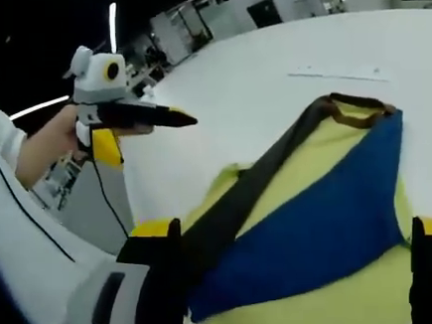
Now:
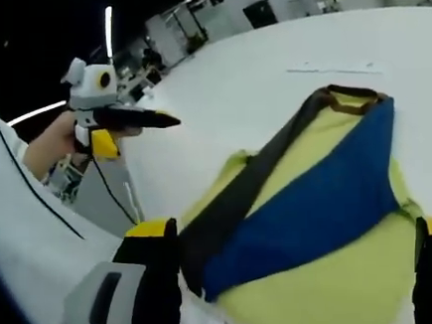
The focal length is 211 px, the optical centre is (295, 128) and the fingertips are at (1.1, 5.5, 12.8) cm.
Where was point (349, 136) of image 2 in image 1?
[352, 152]
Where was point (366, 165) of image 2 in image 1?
[371, 186]
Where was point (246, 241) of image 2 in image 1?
[241, 259]
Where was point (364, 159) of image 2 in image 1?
[369, 179]
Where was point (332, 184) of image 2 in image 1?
[332, 206]
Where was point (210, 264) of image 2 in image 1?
[201, 282]
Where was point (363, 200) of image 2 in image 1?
[365, 228]
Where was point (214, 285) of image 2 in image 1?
[204, 305]
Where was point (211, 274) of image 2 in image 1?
[201, 293]
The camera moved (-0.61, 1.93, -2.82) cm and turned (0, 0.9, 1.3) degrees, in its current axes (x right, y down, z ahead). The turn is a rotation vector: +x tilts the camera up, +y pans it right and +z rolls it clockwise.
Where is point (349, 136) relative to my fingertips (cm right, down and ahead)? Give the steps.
Same point in image 1: (352, 152)
Lens distortion: small
Without the rotation = (352, 152) rotated by (0, -0.9, -1.3) degrees = (349, 151)
Shift in y = 151 - 136 = 15 px
Pixels from centre = 151 - 128 = 23 px
Depth = (focal length * move down - pixels from centre * move ahead) / shift = (211 * 1.93 - 23 * (-2.82)) / 15 = (407.23 - (-64.86)) / 15 = 472.09 / 15 = 31.5 cm
Right of the camera = (x - centre x) * depth / focal length = (349 - 295) * 31.5 / 211 = 8.1 cm
Down from the camera = (y - centre y) * depth / focal length = (136 - 128) * 31.5 / 211 = 1.2 cm
From the fingertips = (right, down, depth) - fingertips = (8.1, 1.2, 31.5) - (1.1, 5.5, 12.8) = (7.0, -4.3, 18.7) cm
Would the fingertips close on that exact spot? no
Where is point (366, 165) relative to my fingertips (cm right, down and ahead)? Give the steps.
Same point in image 1: (371, 186)
Lens distortion: too large to triangulate
Depth by eye ≈ 27.1 cm
Right of the camera ≈ 9.6 cm
Down from the camera ≈ 5.0 cm
From the fingertips = (right, down, depth) - fingertips = (9.6, 5.0, 27.1) - (1.1, 5.5, 12.8) = (8.5, -0.5, 14.3) cm
Would the fingertips close on that exact spot? no
